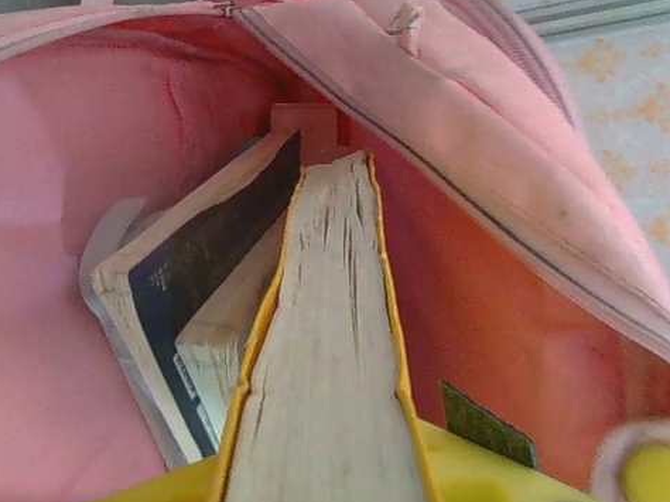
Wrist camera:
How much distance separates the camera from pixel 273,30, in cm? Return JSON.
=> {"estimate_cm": 18.0}
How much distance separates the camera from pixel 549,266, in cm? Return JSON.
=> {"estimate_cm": 14.6}
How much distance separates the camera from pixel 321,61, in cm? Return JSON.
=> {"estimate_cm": 17.3}
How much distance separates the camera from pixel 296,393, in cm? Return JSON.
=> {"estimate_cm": 7.2}
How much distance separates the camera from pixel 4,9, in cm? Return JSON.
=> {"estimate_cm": 26.4}
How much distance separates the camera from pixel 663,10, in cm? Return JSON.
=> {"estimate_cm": 63.0}
